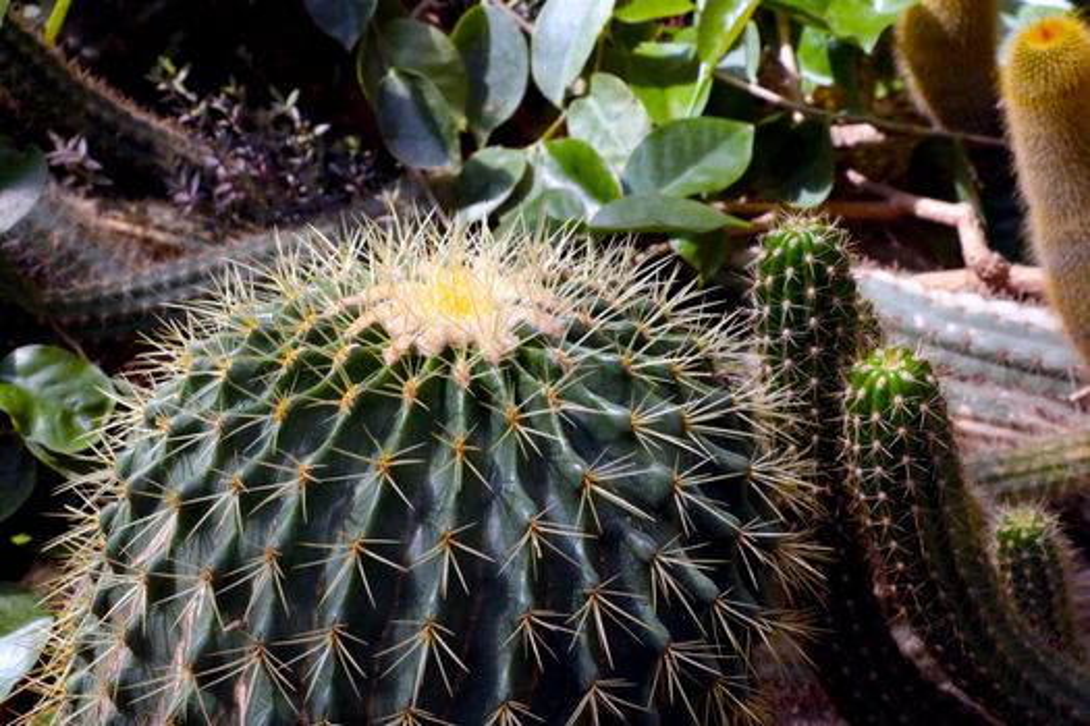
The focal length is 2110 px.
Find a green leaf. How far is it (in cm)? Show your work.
Location: (661, 216)
Endpoints: (594, 216), (746, 222)
Span in the image = sqrt((746 - 594)**2 + (222 - 216)**2) = 152 px
True span ~ 10.8 cm
Depth = focal length * true span / span in the image = 2110 * 10.8 / 152 = 149.9 cm
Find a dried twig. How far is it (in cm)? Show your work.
Location: (852, 117)
Endpoints: (717, 79), (1005, 144)
Span in the image = sqrt((1005 - 717)**2 + (144 - 79)**2) = 295 px
True span ~ 23.4 cm
Depth = focal length * true span / span in the image = 2110 * 23.4 / 295 = 167.4 cm
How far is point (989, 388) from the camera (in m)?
1.60
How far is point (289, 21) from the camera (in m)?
1.80
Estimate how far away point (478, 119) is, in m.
1.66
